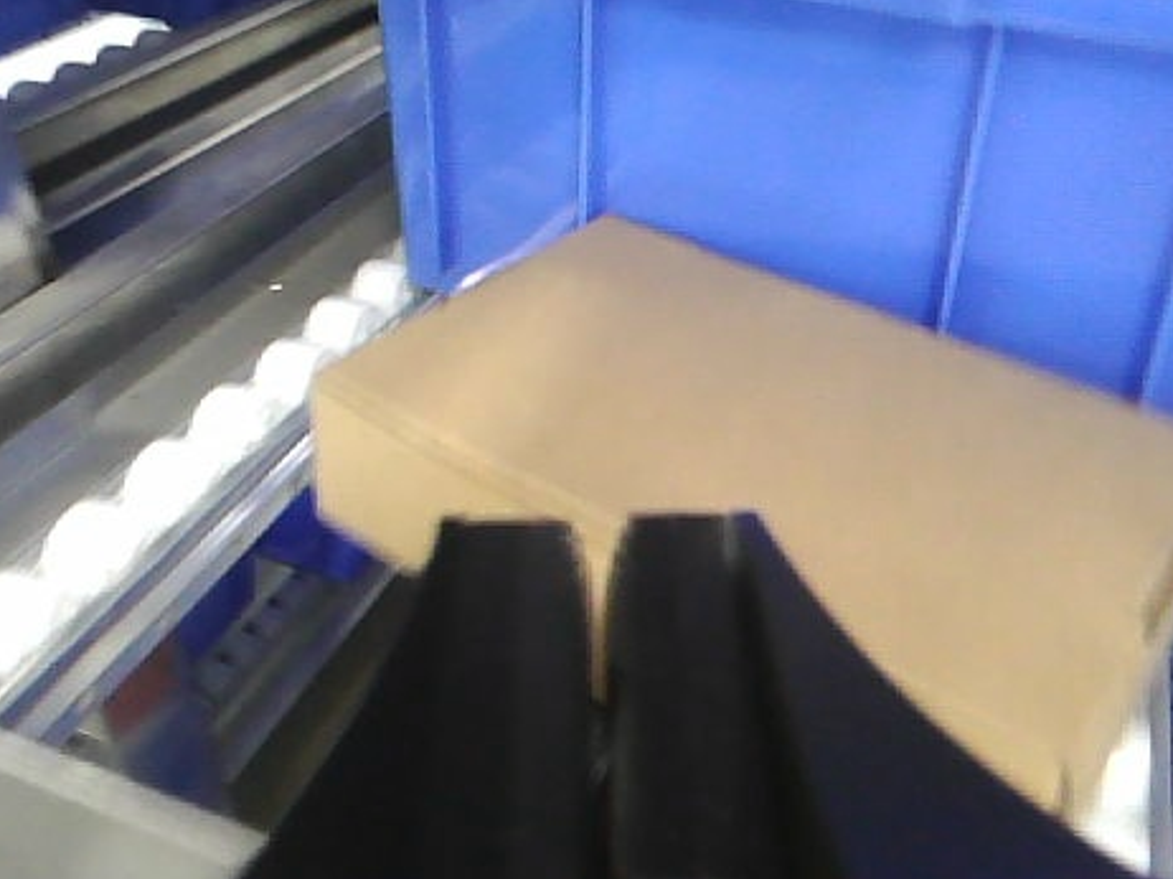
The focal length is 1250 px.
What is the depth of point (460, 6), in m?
0.456
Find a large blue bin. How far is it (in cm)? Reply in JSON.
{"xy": [1006, 62], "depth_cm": 37.9}
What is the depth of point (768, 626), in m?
0.094
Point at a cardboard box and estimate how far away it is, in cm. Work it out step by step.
Location: (1001, 524)
Endpoints: (382, 340), (1171, 636)
Size in the image = sqrt((1171 - 382)^2 + (636 - 340)^2) = 843 px
Actual size: about 24.2 cm
Distance = focal length * actual size / size in the image = 1250 * 24.2 / 843 = 35.9 cm
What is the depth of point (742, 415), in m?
0.365
